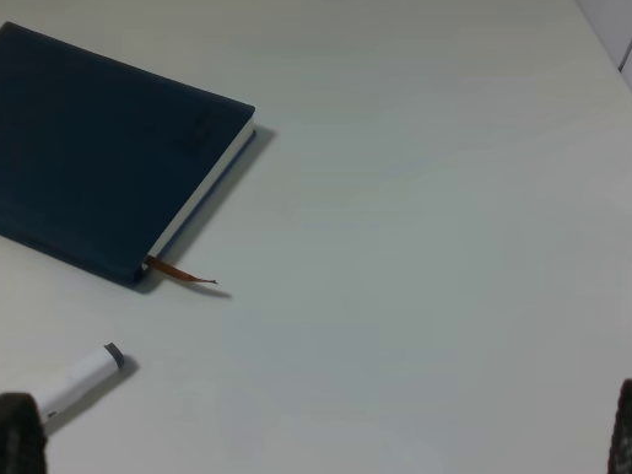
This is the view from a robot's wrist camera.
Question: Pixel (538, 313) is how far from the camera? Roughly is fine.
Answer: ~17 inches

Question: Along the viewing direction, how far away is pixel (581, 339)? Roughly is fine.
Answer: ~17 inches

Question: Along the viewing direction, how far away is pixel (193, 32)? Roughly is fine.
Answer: ~24 inches

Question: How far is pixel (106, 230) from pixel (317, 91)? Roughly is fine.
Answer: ~8 inches

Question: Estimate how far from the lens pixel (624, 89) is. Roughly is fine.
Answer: ~23 inches

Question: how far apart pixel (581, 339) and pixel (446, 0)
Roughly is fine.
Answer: ~14 inches

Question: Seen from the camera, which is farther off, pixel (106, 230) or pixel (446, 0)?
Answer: pixel (446, 0)

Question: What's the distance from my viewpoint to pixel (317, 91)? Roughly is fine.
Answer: ~22 inches

